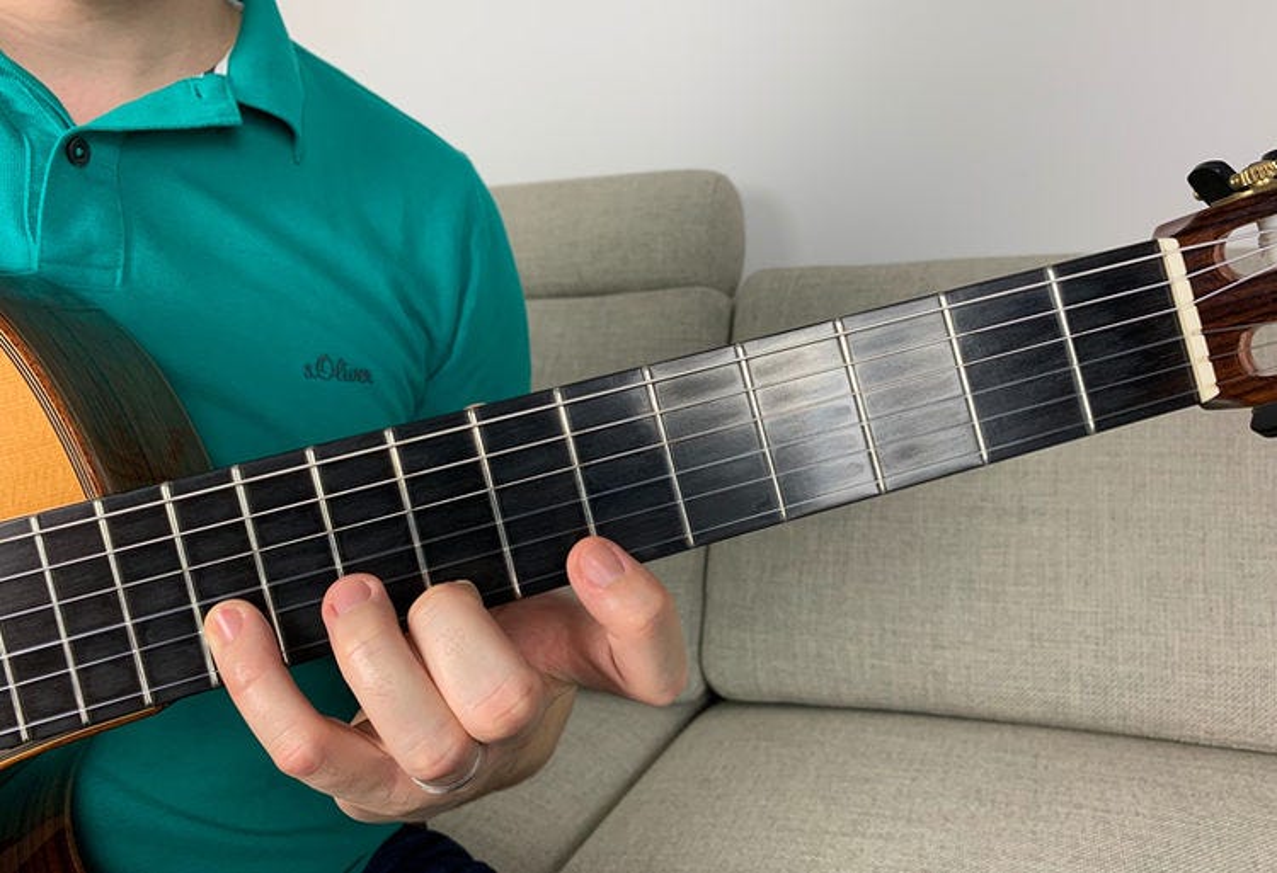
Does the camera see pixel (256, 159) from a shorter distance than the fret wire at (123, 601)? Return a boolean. False
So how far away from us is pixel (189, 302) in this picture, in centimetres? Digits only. 58.0
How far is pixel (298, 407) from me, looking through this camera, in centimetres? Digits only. 60.1
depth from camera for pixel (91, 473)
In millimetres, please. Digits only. 521
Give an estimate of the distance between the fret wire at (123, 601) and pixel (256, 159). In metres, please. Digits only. 0.171
